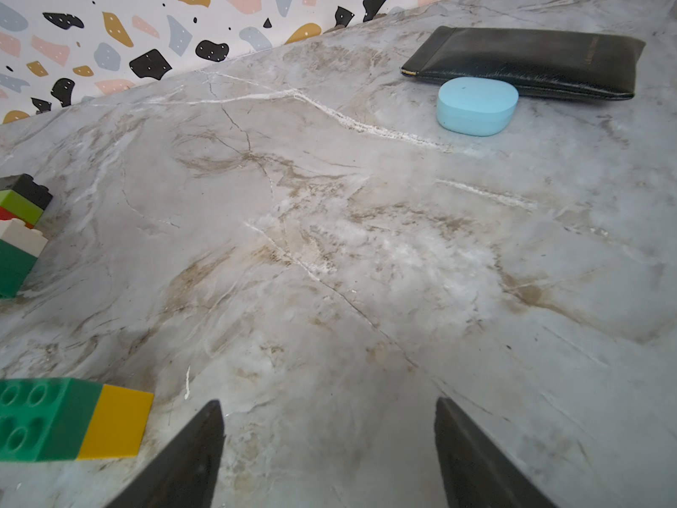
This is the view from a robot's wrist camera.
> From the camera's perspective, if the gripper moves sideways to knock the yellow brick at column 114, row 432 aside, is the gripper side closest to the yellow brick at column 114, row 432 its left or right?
left
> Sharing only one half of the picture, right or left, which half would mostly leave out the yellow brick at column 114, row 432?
right
